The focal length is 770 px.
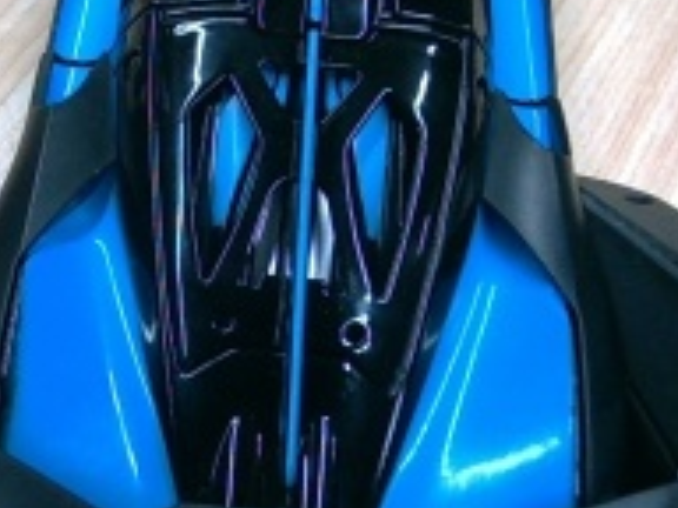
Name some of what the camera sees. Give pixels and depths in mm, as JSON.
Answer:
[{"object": "car", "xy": [298, 185], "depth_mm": 72}]

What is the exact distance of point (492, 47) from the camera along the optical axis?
0.090m

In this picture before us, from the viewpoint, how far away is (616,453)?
0.073 meters

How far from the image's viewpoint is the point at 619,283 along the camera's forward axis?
0.265 ft

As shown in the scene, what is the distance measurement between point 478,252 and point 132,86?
3.8cm

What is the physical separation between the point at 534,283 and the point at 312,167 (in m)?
0.024

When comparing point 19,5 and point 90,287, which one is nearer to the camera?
point 90,287

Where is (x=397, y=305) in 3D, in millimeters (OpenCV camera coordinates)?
(5, 5, 72)

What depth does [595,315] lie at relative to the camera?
0.078m

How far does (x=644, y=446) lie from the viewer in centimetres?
7.7

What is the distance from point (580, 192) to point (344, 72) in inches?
1.20

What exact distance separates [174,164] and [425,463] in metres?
0.036

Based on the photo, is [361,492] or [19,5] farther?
[19,5]

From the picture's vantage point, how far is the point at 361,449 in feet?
0.221

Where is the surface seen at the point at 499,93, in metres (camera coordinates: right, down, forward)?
(0.017, -0.017, 0.087)

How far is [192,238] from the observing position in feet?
0.231

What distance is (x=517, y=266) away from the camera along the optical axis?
3.00 inches
